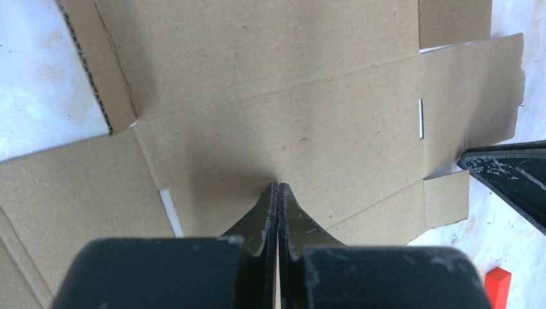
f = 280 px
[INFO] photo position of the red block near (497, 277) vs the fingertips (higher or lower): Lower
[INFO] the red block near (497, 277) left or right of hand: Right
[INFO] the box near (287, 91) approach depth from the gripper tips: 3.5 centimetres
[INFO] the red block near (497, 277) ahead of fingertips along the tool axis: 0.8 centimetres
